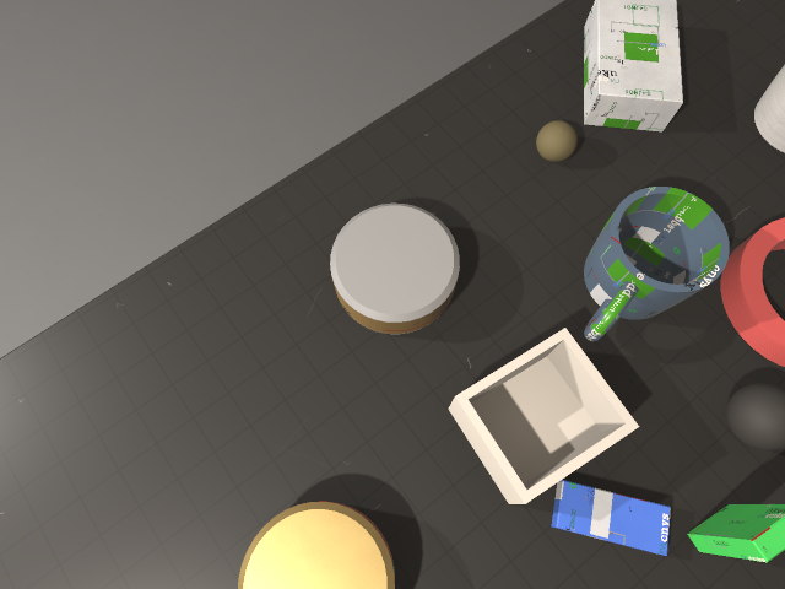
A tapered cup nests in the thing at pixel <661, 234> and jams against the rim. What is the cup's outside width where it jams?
61 millimetres

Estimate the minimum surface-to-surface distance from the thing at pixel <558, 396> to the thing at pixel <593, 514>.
4 millimetres

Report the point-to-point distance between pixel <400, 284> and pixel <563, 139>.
164 millimetres

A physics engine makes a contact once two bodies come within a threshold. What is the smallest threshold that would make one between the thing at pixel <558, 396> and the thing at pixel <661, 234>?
13 millimetres

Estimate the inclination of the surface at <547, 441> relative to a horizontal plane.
0°

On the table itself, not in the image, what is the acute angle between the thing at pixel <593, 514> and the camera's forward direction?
75°

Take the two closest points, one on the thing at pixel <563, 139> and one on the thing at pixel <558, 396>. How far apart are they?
140 millimetres

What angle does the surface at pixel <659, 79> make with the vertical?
90°

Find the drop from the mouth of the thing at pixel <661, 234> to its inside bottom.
56 millimetres

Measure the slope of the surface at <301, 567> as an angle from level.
0°

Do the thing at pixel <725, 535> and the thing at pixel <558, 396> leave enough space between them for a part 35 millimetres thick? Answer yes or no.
yes

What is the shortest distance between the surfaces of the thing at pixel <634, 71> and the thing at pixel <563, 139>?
23 millimetres

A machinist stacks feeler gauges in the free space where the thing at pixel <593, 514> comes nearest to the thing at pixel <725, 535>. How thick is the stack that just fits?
15 millimetres

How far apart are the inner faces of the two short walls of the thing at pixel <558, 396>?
68 millimetres

